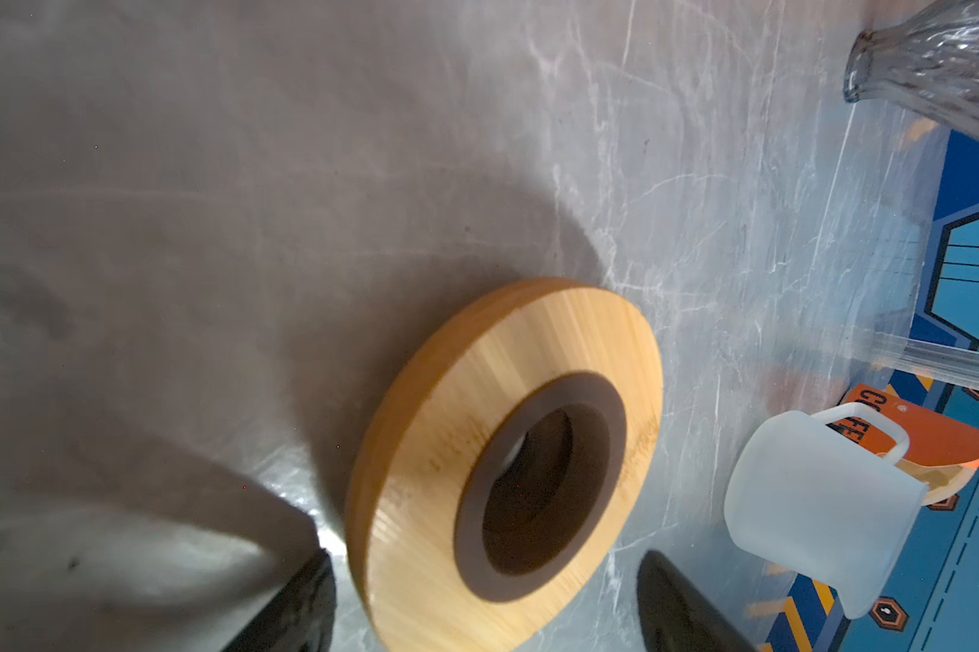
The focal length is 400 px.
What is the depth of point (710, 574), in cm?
32.2
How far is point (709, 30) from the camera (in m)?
0.134
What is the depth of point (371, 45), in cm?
7.5
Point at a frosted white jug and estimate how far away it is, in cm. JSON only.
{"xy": [821, 504], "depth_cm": 24.1}
